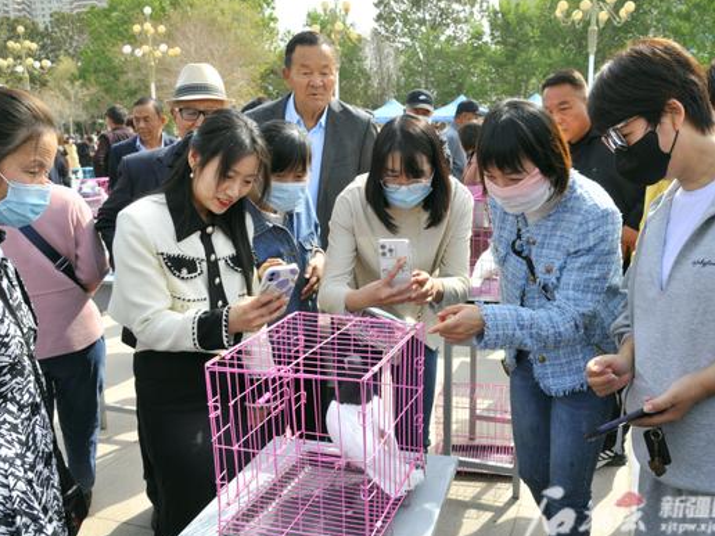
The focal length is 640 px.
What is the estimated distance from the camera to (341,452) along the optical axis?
151 cm

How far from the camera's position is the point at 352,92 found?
38.6 meters

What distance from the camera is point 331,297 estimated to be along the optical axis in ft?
7.90

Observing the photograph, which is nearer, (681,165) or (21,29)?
(681,165)

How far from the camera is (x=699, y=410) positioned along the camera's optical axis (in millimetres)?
1421

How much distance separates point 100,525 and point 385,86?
1543 inches

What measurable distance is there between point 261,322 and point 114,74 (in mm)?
43396

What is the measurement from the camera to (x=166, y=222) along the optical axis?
78.0 inches

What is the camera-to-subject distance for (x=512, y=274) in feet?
6.86

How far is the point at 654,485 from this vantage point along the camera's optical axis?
1.58 m

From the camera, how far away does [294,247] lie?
2.50m

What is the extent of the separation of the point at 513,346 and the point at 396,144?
2.86 feet

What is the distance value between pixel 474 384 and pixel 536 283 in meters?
1.70

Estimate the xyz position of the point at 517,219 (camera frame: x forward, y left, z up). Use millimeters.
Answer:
(2067, -524, 159)

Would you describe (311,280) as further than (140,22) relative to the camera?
No

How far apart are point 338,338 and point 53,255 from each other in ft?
5.05

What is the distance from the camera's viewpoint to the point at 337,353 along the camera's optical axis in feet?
5.76

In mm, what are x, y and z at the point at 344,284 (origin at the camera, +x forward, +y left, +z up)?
(2483, 50, -65)

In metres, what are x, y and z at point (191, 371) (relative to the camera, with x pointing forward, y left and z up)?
(2.02, 0.52, -0.32)

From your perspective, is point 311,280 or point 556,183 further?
point 311,280

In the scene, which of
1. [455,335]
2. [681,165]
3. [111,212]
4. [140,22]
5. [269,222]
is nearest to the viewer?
[681,165]

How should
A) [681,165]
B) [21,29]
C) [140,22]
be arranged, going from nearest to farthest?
[681,165] < [21,29] < [140,22]

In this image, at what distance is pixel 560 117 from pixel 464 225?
117 centimetres
